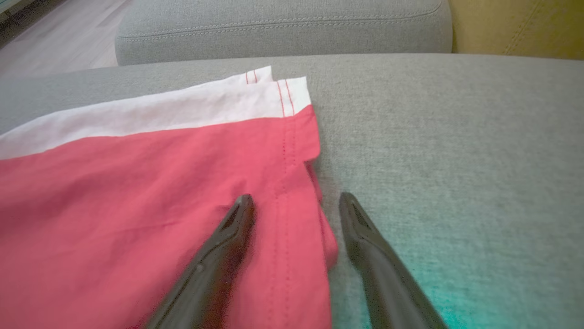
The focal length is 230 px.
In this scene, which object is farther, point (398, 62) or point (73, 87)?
point (73, 87)

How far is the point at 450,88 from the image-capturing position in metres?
0.133

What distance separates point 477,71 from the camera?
0.471ft

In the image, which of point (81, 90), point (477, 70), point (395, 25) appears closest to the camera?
point (477, 70)

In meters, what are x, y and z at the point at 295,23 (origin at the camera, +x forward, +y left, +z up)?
(0.298, -0.004, 0.214)

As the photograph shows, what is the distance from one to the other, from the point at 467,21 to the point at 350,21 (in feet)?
0.545

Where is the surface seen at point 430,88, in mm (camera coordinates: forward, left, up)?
(135, -85, 58)

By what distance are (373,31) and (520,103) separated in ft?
0.747

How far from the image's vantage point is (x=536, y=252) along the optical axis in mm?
75

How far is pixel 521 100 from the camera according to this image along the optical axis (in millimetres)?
121

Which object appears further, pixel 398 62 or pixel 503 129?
pixel 398 62

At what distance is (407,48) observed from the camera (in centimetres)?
29.1

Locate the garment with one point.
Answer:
(137,183)

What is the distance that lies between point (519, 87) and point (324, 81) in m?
0.118

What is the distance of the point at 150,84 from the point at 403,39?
0.300 m

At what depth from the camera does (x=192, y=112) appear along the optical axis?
15.1cm

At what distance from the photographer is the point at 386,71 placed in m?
0.154

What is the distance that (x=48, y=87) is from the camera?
0.735 feet
